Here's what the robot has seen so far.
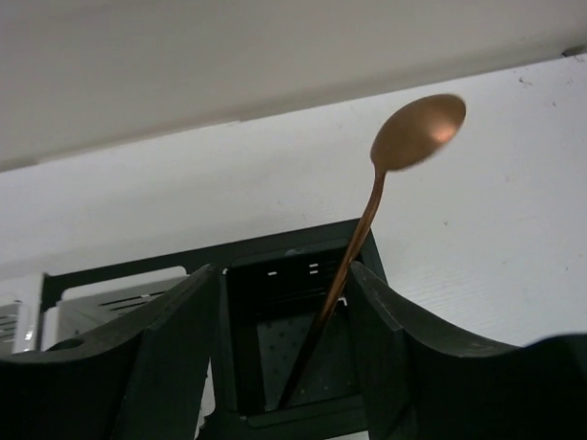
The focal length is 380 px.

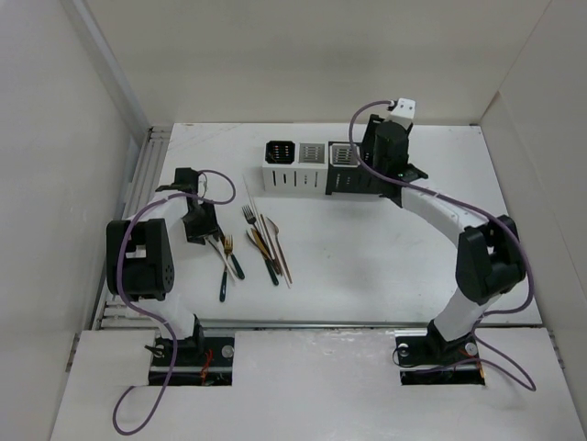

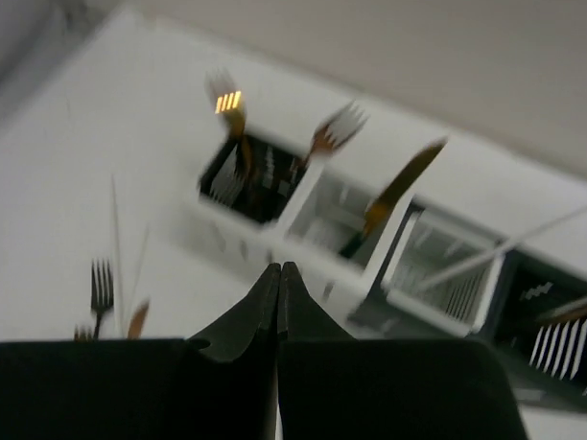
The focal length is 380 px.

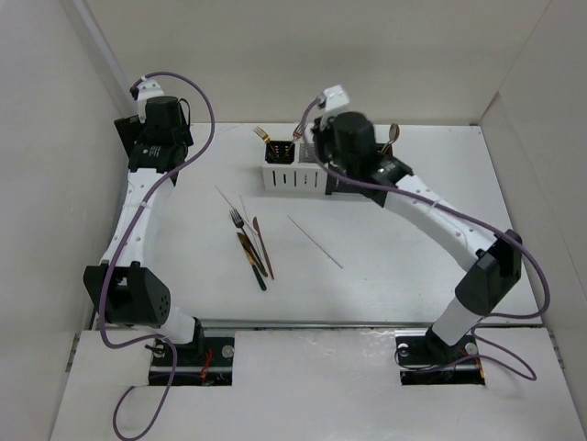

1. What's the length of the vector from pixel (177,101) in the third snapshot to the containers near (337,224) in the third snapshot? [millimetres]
302
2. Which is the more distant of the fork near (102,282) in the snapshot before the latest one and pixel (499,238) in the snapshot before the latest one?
fork near (102,282) in the snapshot before the latest one
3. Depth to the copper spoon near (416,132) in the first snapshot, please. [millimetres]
160
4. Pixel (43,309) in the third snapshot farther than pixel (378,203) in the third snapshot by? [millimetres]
89
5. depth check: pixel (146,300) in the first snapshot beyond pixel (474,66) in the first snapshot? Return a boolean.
False
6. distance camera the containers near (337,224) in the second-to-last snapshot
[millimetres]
431
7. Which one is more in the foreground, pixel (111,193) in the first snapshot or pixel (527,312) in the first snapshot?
pixel (527,312) in the first snapshot
